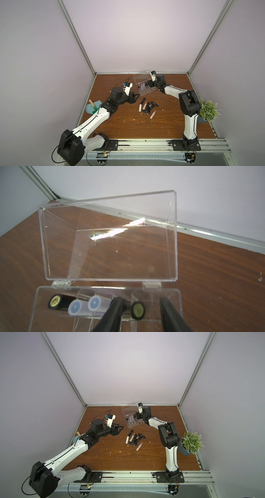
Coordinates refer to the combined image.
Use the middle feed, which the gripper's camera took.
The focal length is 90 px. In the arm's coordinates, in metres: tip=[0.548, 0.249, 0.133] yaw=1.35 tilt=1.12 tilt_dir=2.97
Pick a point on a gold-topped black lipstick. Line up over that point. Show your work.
Gold-topped black lipstick: pixel (55, 301)
Going straight down, the gripper lands at: (142, 313)
Error right in the picture ≈ -0.118 m
Error up in the picture ≈ 0.004 m
Picture right, in the arm's axes = (cos(yaw), sin(yaw)) = (cos(1.35), sin(1.35)) = (0.219, 0.976)
Picture up, in the arm's axes = (-sin(yaw), cos(yaw)) = (-0.976, 0.219)
Move = error right * picture right + error up * picture up = -0.118 * (0.219, 0.976) + 0.004 * (-0.976, 0.219) = (-0.030, -0.114) m
Goal = tip + move = (0.548, 0.249) + (-0.030, -0.114) = (0.518, 0.135) m
Length of the move = sqrt((-0.030)^2 + (-0.114)^2) = 0.118 m
Lined up before the move (within 0.02 m)? 0.118 >= 0.02, so no
